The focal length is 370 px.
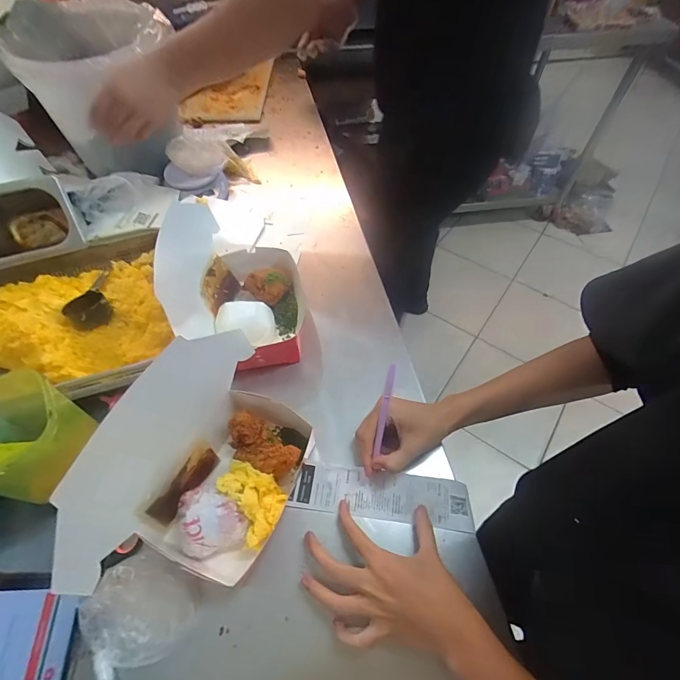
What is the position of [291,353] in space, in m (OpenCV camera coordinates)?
(-0.069, 0.020, 0.530)

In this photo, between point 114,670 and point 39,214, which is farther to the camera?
point 39,214

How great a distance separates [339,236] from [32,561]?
2.134 ft

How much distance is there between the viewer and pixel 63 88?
25.07 inches

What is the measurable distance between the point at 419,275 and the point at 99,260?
1.196 metres

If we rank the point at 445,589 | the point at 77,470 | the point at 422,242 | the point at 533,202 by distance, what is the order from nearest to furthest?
the point at 77,470
the point at 445,589
the point at 422,242
the point at 533,202

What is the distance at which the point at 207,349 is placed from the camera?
415 millimetres

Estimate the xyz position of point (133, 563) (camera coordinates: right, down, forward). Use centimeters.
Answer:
(-21.1, 22.8, 38.2)

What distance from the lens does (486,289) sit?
1.695 metres

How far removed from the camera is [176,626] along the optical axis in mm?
375

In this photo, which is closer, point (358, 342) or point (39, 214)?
point (358, 342)

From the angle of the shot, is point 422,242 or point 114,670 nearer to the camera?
point 114,670

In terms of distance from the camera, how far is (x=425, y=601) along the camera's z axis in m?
0.340

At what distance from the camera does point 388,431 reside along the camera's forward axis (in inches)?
17.28

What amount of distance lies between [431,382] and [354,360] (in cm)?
96.3

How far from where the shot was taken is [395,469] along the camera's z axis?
42.3cm

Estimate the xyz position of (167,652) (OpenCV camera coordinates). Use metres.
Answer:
(-0.170, 0.307, 0.368)

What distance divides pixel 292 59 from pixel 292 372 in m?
0.963

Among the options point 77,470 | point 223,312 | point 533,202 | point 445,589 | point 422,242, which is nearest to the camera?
point 77,470

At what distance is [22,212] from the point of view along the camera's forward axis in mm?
653

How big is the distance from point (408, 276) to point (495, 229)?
0.692m

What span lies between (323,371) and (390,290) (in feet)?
3.622

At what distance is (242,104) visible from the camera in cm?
97.8
